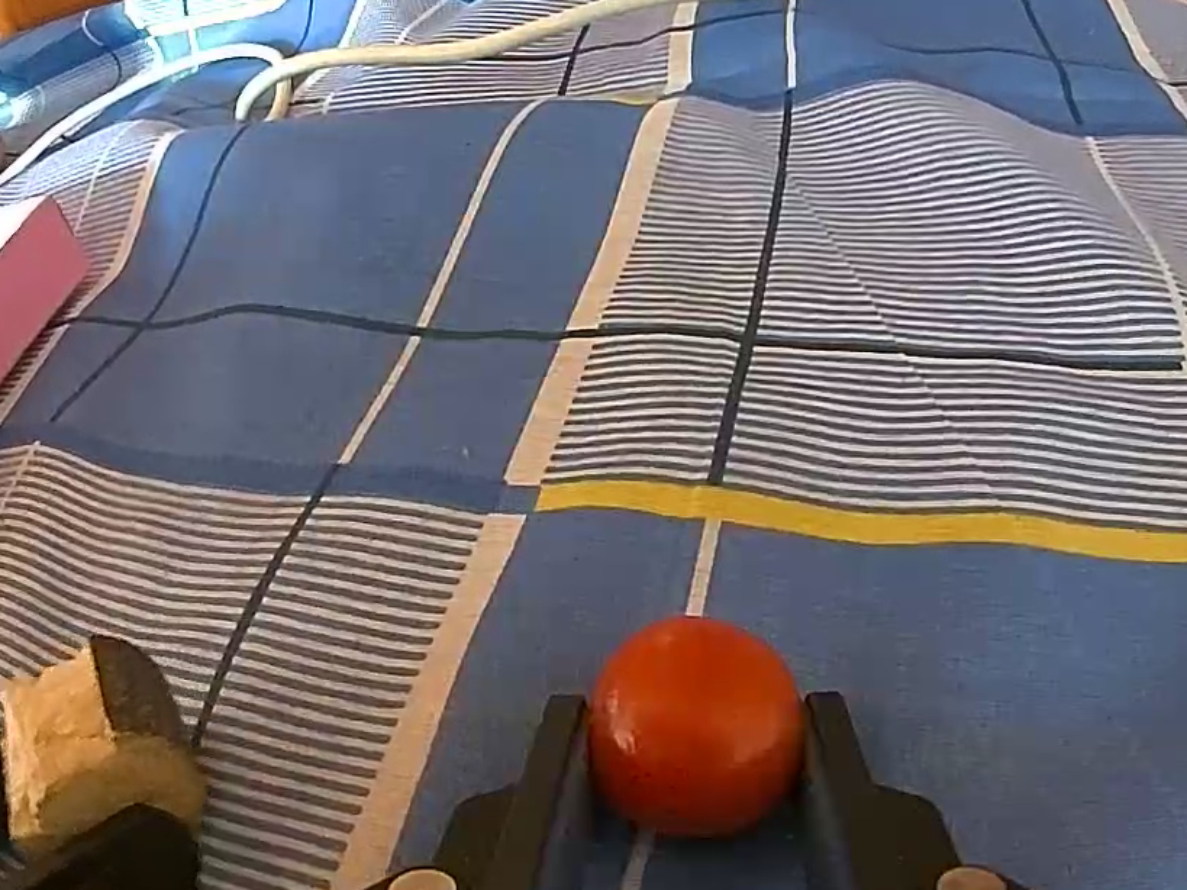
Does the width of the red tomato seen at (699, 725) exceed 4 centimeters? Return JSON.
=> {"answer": false}
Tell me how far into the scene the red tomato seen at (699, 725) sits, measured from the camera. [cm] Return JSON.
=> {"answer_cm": 10.5}
